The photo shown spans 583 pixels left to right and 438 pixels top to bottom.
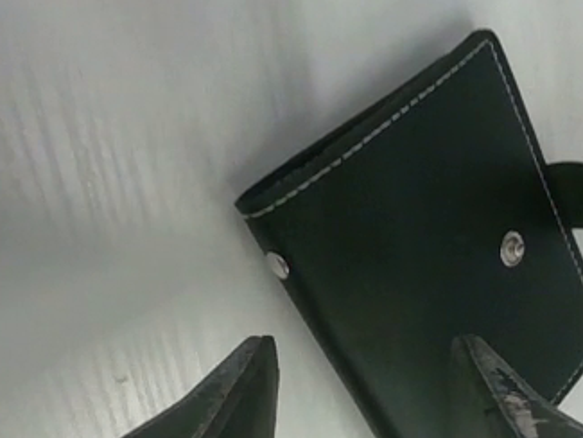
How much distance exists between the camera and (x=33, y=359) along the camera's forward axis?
154 millimetres

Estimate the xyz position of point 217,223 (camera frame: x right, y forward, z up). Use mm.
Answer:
(-15, 170, -1)

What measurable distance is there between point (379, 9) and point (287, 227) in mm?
59

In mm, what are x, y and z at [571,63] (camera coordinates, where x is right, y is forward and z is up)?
(82, 222, 46)

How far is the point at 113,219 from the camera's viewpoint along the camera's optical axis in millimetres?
158

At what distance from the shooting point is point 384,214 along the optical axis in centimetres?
17.6

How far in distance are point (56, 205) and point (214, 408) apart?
6.5 cm

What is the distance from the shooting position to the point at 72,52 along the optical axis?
150 mm

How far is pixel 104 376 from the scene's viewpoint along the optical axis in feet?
0.531

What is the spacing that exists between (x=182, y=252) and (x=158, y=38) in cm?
4.4

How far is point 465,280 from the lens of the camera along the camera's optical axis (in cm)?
19.1

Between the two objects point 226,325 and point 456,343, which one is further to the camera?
point 226,325

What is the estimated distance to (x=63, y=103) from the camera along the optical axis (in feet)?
0.494

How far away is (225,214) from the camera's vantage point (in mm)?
171

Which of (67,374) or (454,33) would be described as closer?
(67,374)

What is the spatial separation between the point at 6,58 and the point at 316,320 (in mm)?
81

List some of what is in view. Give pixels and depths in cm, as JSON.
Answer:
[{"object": "card holder", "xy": [426, 270], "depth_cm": 18.4}]

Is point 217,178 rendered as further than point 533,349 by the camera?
No
